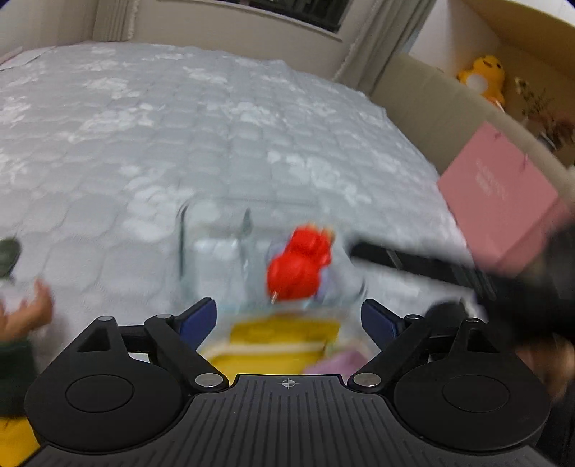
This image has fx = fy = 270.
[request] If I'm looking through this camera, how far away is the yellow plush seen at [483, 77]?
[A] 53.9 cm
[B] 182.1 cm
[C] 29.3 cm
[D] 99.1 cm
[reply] [D] 99.1 cm
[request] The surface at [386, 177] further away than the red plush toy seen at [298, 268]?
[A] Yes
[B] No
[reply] [A] Yes
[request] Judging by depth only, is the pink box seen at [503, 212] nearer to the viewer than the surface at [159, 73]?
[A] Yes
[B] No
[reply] [A] Yes
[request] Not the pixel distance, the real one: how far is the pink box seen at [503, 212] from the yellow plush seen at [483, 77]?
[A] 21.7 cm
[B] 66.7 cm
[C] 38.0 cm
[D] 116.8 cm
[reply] [D] 116.8 cm
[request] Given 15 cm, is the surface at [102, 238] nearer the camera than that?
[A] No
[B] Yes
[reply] [A] No
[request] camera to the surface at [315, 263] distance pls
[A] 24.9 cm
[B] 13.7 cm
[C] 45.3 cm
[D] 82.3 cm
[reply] [A] 24.9 cm
